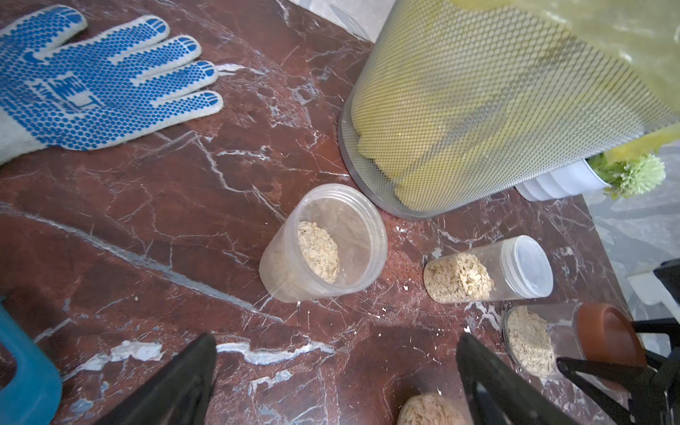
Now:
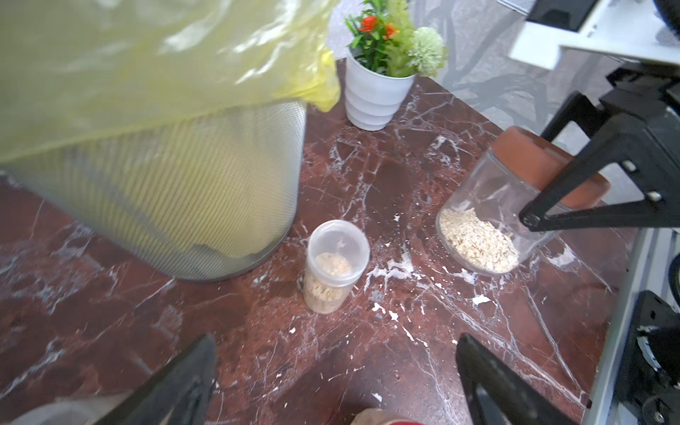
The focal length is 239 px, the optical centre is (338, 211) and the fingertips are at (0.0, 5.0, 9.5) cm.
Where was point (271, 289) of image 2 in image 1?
[404, 244]
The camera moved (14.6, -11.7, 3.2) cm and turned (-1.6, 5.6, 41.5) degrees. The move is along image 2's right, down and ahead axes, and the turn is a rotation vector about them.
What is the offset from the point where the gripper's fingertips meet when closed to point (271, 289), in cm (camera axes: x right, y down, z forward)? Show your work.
Match in image 1: (404, 244)
Lens distortion: small
With the camera's turn undone = (404, 244) rotated by (1.6, -5.6, -41.5) degrees = (384, 194)
Shift in x = 384 - 271 = 113 px
Pixels from centre = 384 - 338 = 46 px
Depth = (focal length * move right - pixels from centre * move ahead) / shift = (239 * 14.6 - 46 * 3.2) / 113 = (3489.4 - 147.2) / 113 = 3342.2 / 113 = 29.6 cm
Right of the camera: about -8.3 cm
Down from the camera: about 9.1 cm
From the fingertips = (right, down, depth) - fingertips = (-8.3, 9.1, 29.6) - (0.0, 5.0, 9.5) = (-8.3, 4.1, 20.1) cm
Would the fingertips close on that exact spot? no
